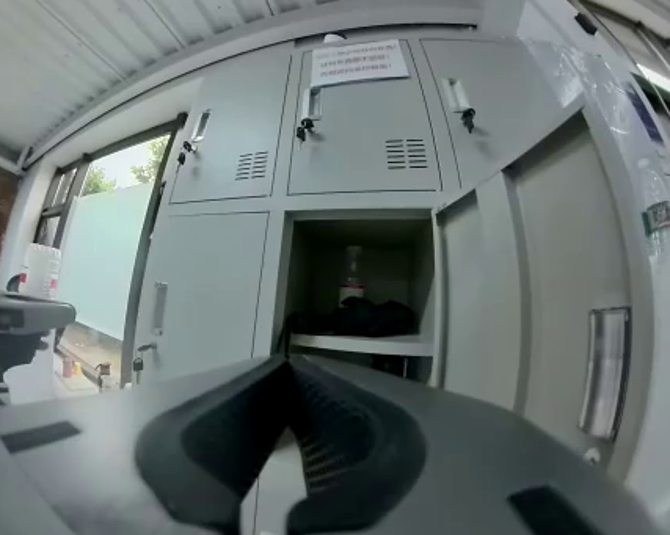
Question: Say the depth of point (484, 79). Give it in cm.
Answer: Looks like 37.1 cm.

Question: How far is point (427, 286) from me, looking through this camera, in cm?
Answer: 46.8 cm.

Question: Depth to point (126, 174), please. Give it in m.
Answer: Point (126, 174) sits about 1.444 m away.

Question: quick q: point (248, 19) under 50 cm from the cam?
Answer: No

